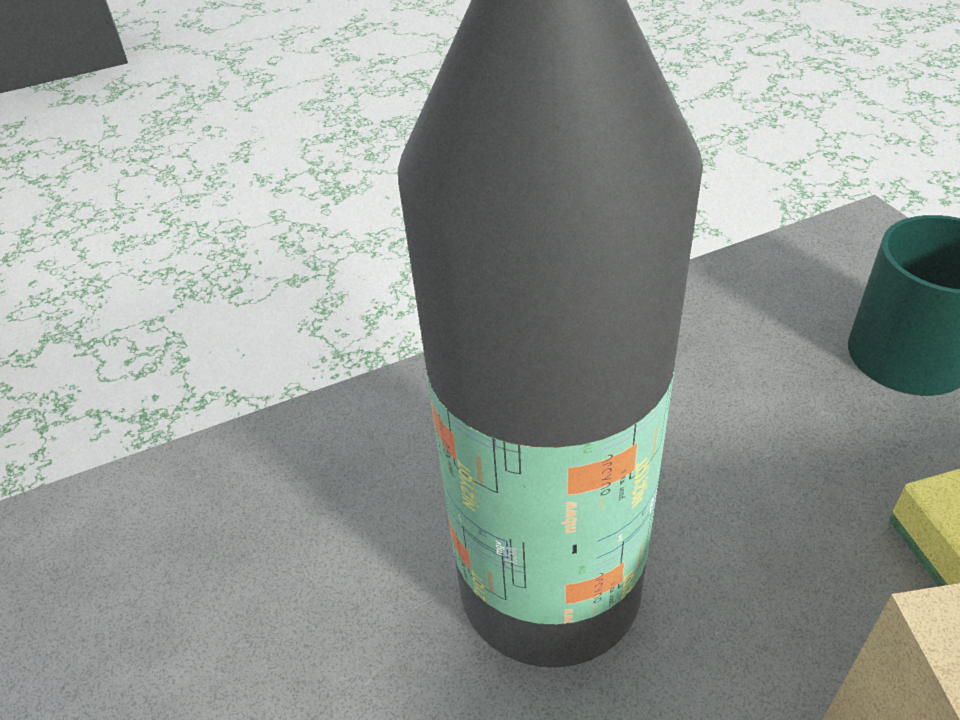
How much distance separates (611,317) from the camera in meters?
0.232

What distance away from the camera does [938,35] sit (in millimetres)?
2442

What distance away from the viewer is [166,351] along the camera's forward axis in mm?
1678

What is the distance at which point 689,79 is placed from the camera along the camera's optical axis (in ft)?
7.697

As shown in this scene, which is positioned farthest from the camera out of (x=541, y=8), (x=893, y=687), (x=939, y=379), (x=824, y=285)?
(x=824, y=285)

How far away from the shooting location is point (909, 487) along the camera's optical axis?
398 mm

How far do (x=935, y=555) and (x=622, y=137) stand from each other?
29.0cm

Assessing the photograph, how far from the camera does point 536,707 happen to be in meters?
0.364

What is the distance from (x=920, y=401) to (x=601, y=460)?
287 mm

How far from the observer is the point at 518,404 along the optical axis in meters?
0.256

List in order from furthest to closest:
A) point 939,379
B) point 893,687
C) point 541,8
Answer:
point 939,379, point 893,687, point 541,8

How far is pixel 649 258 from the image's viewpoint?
22.4 cm

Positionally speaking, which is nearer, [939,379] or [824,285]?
[939,379]

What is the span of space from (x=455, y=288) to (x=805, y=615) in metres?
0.258

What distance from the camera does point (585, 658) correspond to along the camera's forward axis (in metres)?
0.375

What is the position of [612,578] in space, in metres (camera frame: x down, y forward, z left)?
(0.087, 0.335, -0.053)

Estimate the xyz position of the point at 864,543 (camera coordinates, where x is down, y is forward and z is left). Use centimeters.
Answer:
(9.0, 41.2, -18.8)

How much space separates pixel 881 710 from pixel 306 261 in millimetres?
1696

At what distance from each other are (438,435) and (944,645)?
174 millimetres

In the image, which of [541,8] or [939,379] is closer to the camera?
[541,8]

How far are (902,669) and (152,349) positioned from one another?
1.630 metres

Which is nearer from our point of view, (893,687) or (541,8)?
(541,8)

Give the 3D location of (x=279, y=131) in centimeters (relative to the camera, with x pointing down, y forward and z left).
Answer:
(-61.9, 227.9, 54.4)
